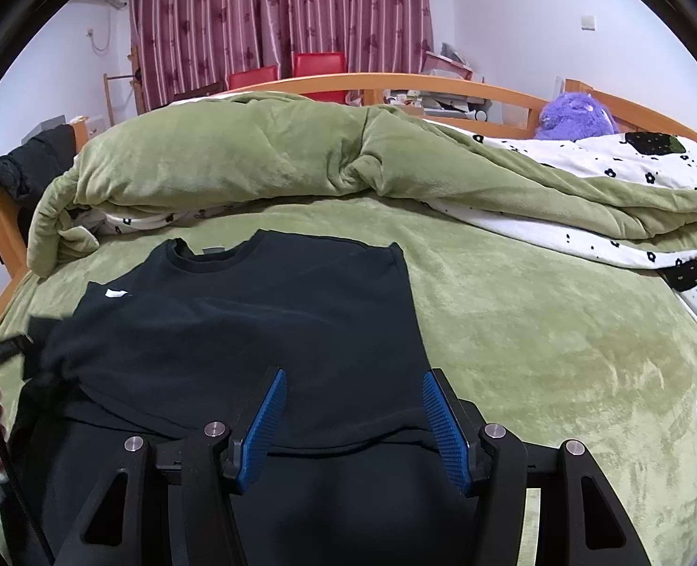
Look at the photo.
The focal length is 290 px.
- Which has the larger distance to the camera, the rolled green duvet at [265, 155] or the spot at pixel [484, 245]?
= rolled green duvet at [265, 155]
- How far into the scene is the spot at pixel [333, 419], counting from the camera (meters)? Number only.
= 0.197
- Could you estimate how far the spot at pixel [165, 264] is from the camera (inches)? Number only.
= 14.7
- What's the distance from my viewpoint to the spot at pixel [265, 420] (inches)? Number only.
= 3.3
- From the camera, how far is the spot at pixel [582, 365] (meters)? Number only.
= 0.225
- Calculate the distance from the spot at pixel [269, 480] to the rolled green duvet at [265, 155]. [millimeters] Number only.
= 496
